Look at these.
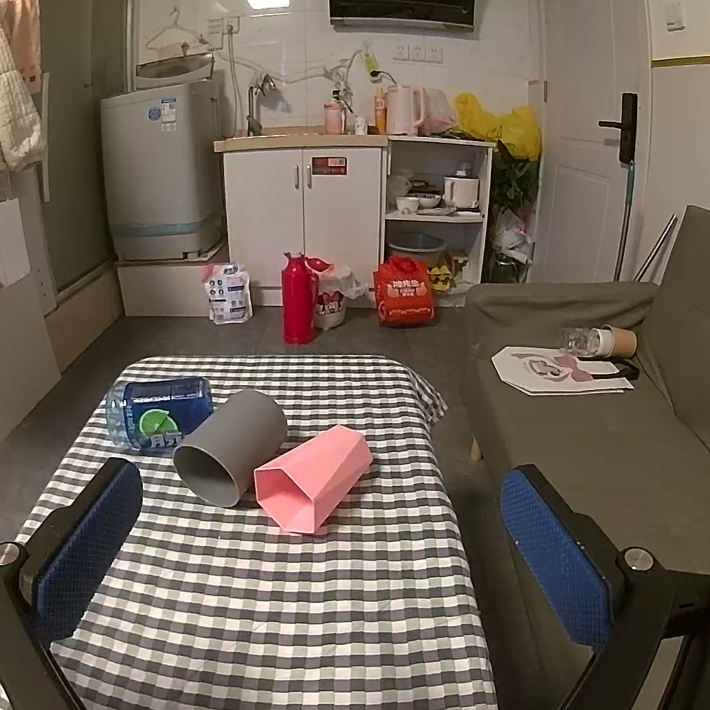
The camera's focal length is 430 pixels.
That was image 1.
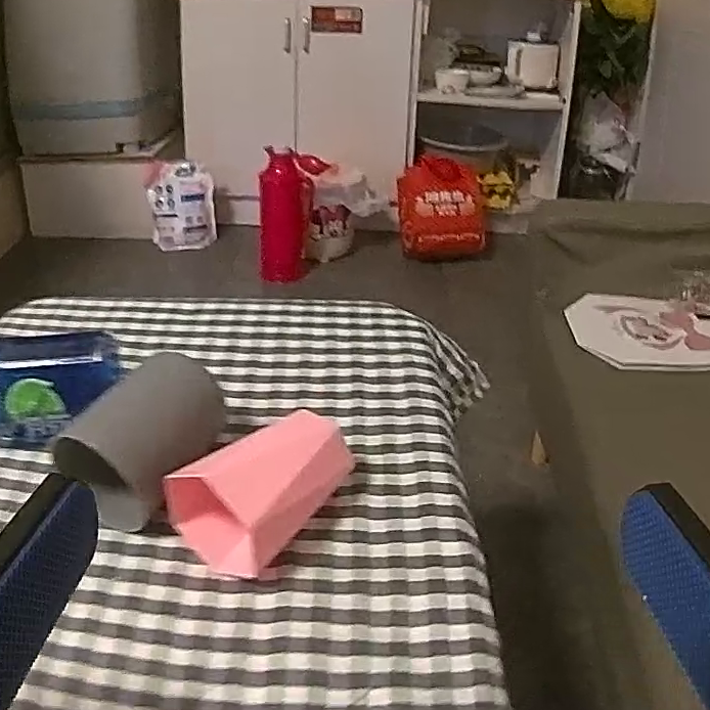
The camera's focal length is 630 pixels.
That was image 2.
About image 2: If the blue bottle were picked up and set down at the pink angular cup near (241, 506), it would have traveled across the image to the right.
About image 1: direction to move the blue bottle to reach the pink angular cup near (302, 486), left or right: right
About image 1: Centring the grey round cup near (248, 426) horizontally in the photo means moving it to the right.
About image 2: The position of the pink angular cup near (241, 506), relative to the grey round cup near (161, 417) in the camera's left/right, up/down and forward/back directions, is 5.6 cm to the right, 3.2 cm down and 5.4 cm back.
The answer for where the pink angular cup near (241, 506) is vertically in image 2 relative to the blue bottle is down.
